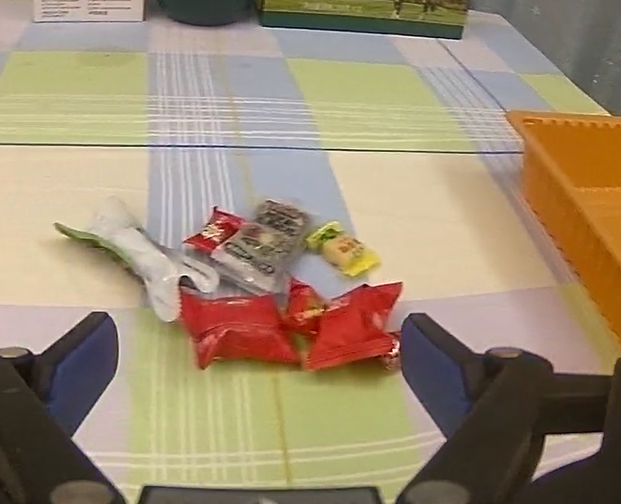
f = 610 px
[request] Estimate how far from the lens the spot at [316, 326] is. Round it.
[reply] 0.34 m.
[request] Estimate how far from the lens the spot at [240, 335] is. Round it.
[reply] 0.32 m.
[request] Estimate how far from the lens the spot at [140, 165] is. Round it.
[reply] 0.45 m.
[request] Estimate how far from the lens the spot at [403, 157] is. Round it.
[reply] 0.52 m.
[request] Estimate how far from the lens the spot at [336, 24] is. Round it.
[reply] 0.71 m.
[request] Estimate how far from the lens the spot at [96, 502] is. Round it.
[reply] 0.06 m.
